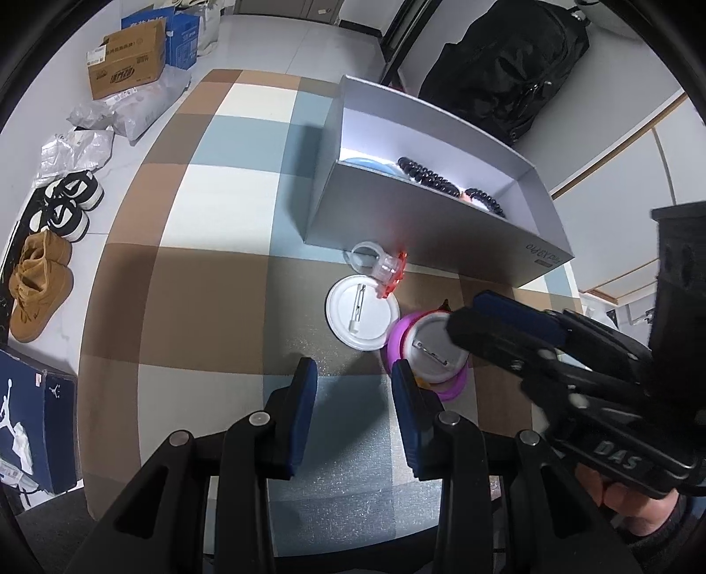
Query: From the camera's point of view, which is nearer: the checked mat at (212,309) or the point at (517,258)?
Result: the checked mat at (212,309)
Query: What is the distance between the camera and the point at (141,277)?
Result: 4 inches
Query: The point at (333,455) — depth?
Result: 5 inches
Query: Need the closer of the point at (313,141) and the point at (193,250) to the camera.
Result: the point at (193,250)
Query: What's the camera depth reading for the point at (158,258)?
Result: 5 inches
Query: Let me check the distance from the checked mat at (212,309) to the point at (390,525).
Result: 6 inches
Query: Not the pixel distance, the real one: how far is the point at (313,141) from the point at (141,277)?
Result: 6 inches
